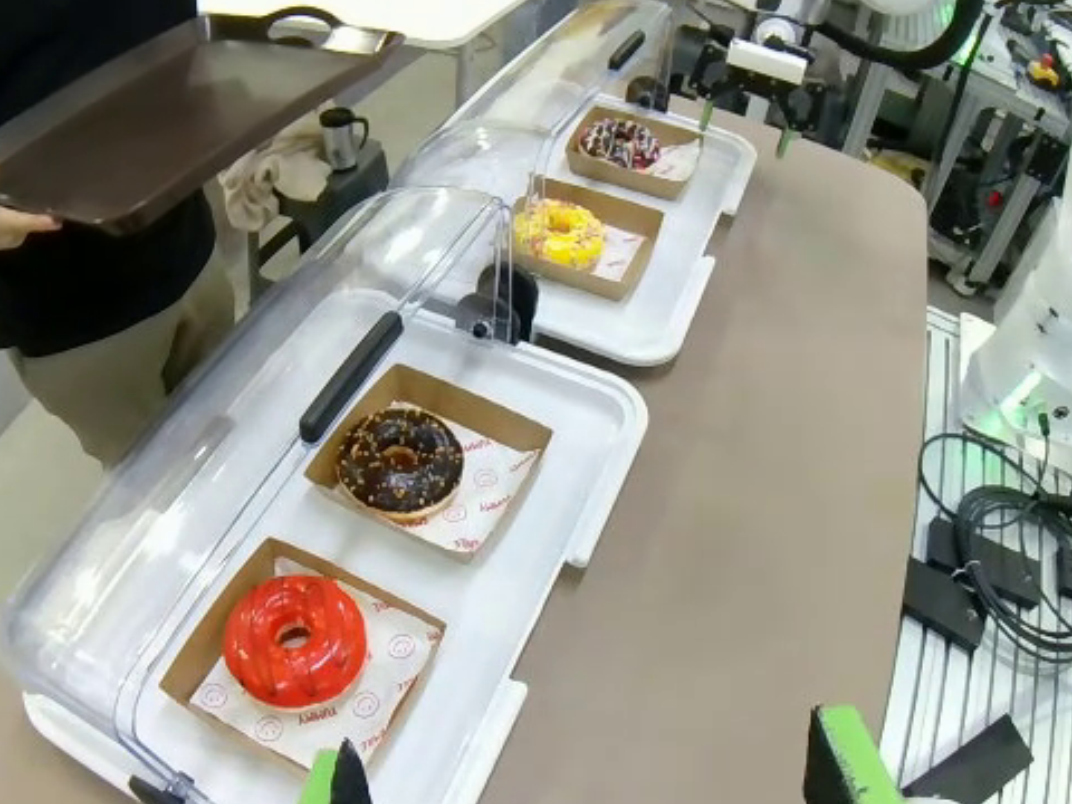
1. Quick one: is the red donut at (x=295, y=635) under 18 cm wide?
yes
2. Say which is more distant from the camera: the chocolate donut at (x=398, y=461) or the red donut at (x=295, y=635).
the chocolate donut
